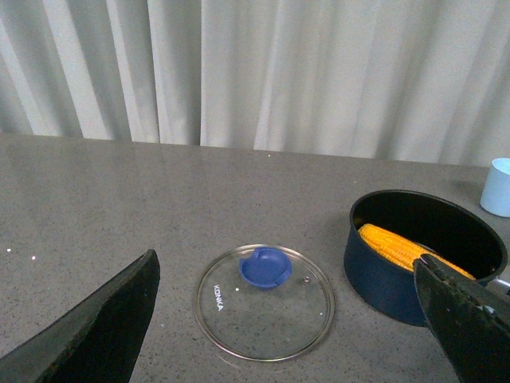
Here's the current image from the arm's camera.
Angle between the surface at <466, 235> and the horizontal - 87°
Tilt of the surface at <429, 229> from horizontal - 88°
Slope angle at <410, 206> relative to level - 88°
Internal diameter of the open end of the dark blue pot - 0.152 m
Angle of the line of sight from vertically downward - 59°
